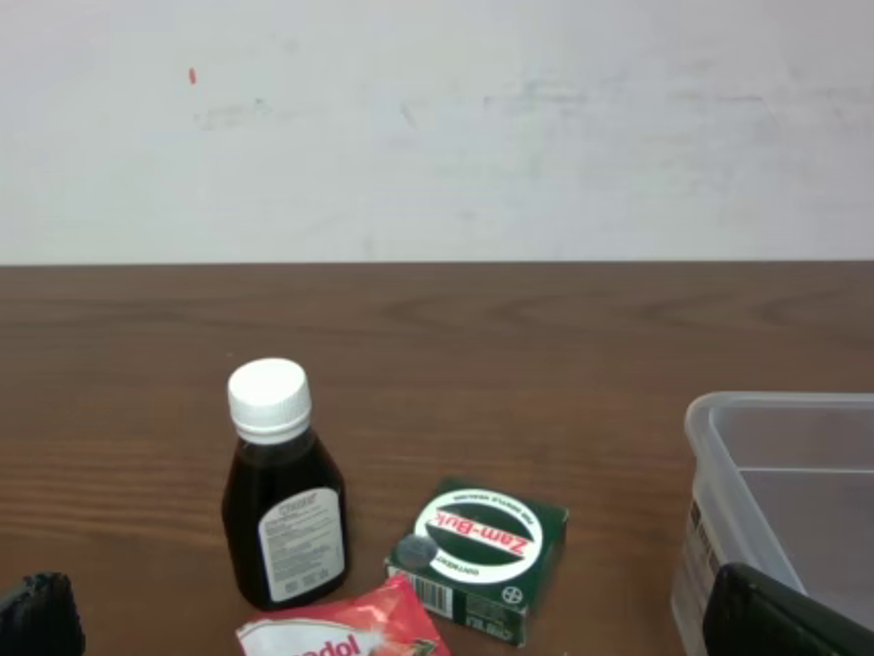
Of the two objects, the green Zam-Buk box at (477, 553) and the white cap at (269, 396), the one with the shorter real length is the white cap.
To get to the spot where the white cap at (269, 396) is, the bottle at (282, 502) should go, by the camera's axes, 0.1 inches left, 1.6 inches up and 0.5 inches back.
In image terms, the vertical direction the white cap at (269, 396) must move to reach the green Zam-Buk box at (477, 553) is down.
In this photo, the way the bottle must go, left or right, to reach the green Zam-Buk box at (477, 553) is right.
